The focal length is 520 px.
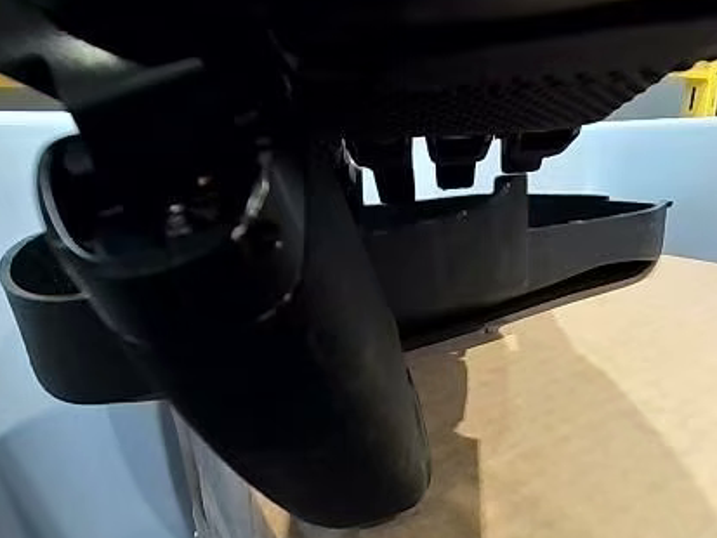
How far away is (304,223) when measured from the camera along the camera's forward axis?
6.2 centimetres

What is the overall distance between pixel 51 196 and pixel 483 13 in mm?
48

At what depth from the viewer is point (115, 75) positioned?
0.055 m

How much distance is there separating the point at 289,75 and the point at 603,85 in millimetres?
35

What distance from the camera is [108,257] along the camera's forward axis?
59 mm

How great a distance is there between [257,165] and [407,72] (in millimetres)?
18

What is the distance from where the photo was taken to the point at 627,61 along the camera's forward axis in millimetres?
55

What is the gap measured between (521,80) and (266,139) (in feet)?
0.096

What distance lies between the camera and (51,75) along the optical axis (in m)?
0.056

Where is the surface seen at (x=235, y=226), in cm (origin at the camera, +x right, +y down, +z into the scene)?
(-1.2, -0.4, 5.6)

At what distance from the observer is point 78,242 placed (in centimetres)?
6.0

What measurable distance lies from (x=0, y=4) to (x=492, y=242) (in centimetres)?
9.9

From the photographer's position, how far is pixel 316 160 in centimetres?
6.6

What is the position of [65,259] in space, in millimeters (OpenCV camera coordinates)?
(-31, -1, 60)

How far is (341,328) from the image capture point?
0.069m

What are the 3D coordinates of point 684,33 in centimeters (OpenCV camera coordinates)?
(3.0, -2.1, 4.7)

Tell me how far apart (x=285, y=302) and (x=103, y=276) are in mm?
19

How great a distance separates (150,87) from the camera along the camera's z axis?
0.056m
